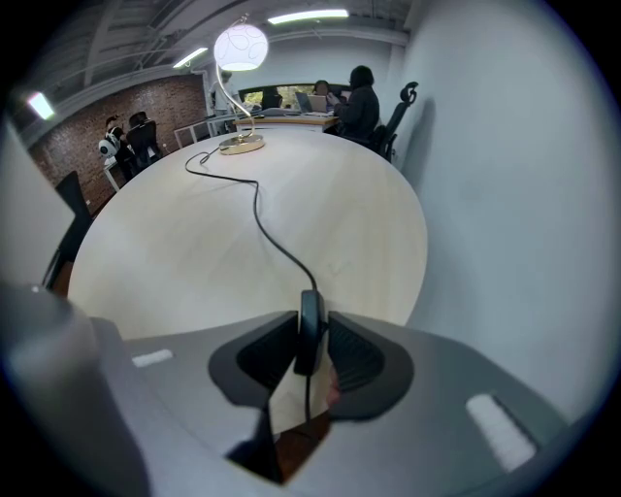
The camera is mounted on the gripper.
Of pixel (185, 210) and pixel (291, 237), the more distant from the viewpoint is pixel (185, 210).
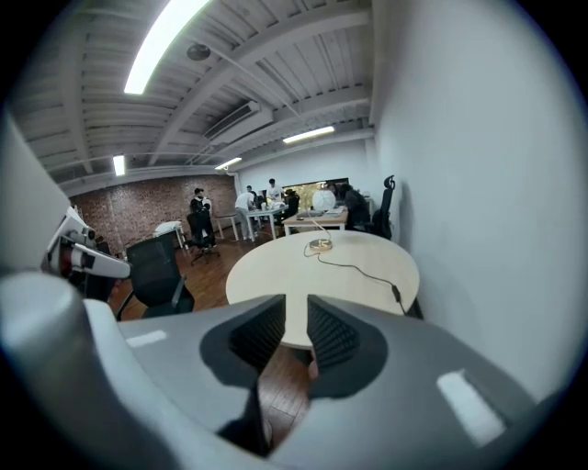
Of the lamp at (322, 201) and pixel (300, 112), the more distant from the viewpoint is pixel (300, 112).
